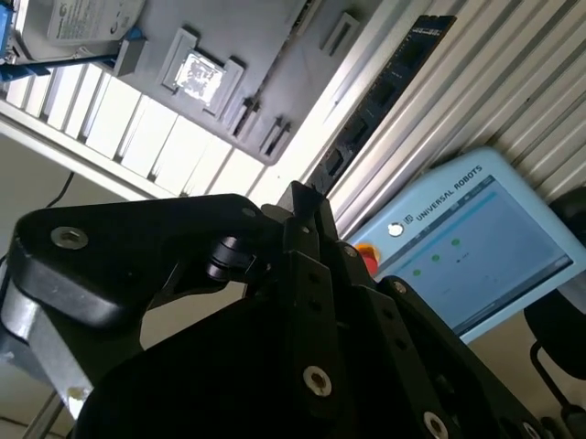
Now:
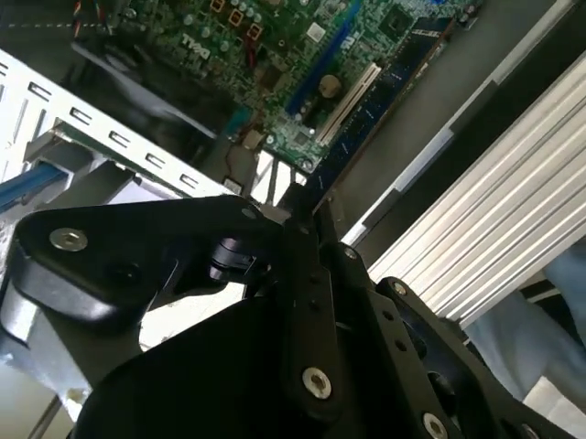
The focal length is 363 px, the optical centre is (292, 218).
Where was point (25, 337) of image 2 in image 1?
on the gripper
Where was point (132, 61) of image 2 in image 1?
out of view
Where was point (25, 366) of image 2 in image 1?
on the gripper
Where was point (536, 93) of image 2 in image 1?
out of view
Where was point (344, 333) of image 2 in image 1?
on the gripper
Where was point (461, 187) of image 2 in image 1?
out of view
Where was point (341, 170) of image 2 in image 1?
moved
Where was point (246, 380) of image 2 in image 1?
on the gripper
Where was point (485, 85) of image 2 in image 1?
out of view
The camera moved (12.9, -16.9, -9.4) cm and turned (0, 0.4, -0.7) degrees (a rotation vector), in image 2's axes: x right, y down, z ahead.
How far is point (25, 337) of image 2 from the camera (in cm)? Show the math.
Match in image 1: it moves with the camera, so can't triangulate
Depth by eye ≈ 7.1 cm
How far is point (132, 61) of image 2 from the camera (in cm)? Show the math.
Match in image 1: out of view, so can't triangulate
Depth by eye ≈ 23.2 cm
